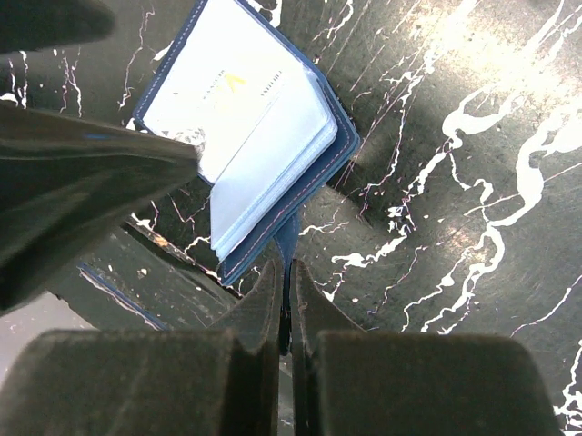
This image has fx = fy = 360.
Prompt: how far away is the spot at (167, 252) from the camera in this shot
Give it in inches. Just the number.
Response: 11.2

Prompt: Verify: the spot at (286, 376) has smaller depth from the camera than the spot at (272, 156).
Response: yes

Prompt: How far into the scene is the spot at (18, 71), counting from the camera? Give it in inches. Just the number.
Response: 10.5

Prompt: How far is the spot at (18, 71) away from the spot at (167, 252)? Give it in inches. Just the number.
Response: 6.9

